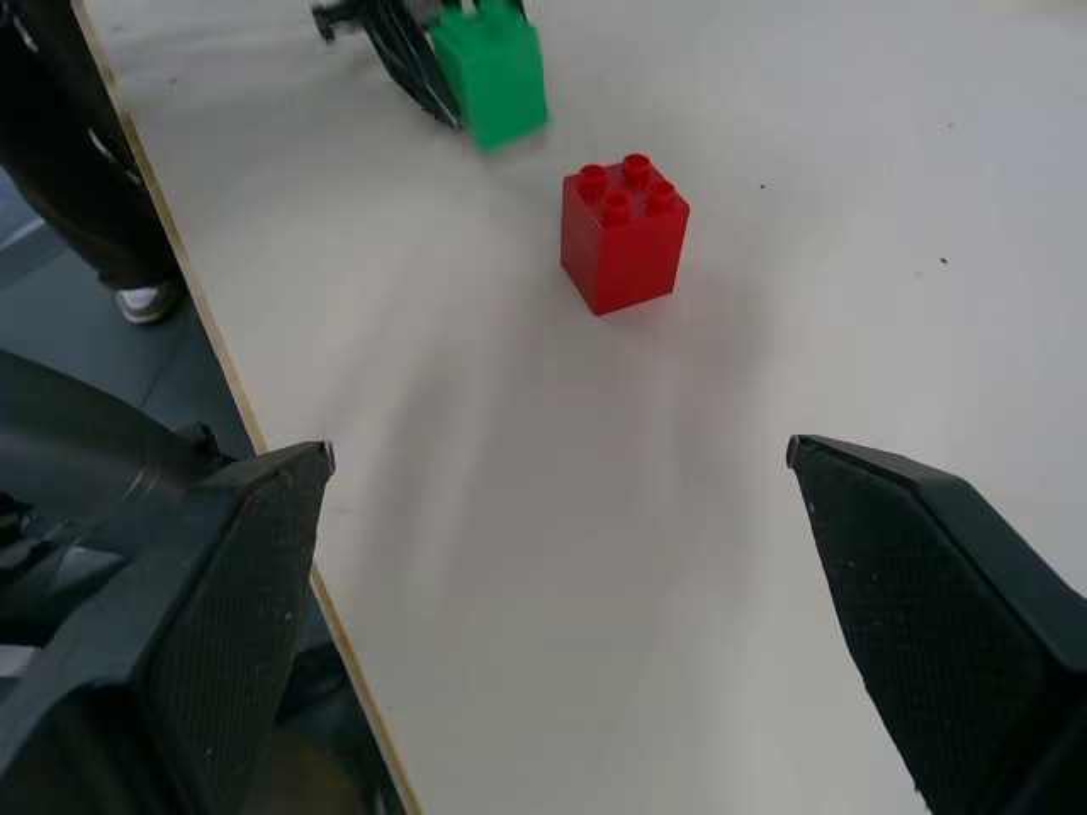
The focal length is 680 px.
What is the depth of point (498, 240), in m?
0.25
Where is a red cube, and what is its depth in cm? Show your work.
Pixel: (627, 231)
Opposite edges: (625, 157), (625, 308)
Size in the image = 308 - 157 = 151 px
Real size ≈ 4.8 cm
Depth = focal length * real size / size in the image = 680 * 4.8 / 151 = 21.6 cm
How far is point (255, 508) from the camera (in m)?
0.08
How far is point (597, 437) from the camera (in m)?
0.20
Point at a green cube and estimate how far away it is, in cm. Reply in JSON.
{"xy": [495, 77], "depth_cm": 26.1}
